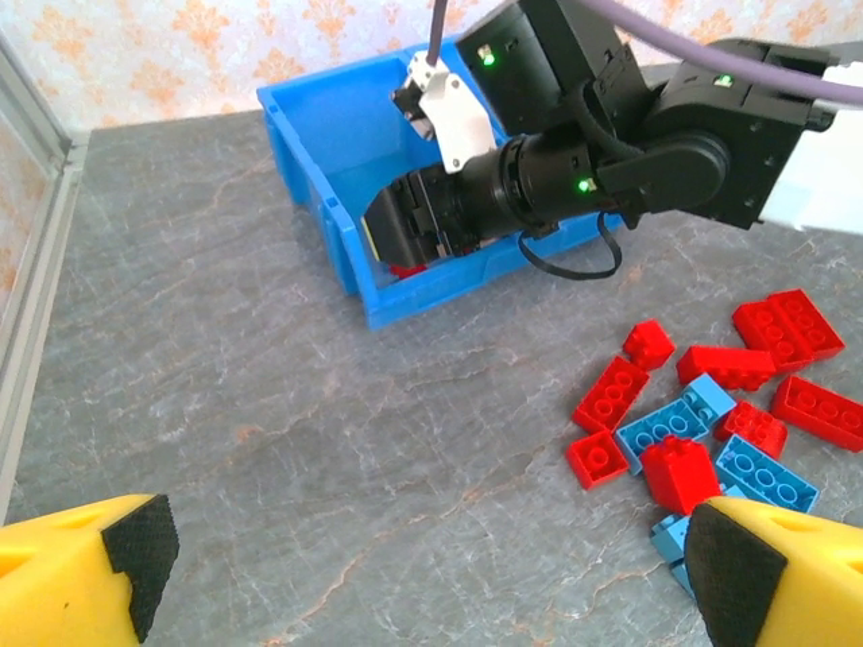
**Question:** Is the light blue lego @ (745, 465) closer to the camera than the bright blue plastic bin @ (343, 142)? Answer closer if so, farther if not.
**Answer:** closer

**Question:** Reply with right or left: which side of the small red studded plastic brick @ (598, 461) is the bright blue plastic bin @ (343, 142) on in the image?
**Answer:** left

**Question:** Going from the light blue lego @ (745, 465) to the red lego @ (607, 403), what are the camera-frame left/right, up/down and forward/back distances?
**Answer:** left: 9.5 cm, up: 4.3 cm, forward: 2.2 cm

